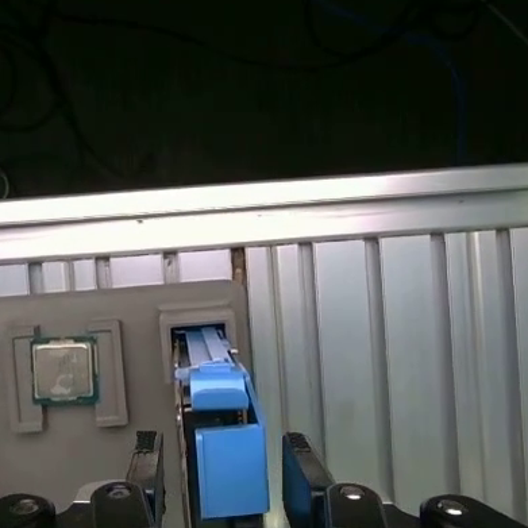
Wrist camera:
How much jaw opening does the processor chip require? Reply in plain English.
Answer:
Close to 0.034 meters.
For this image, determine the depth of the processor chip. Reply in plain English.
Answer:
0.293 meters or so.
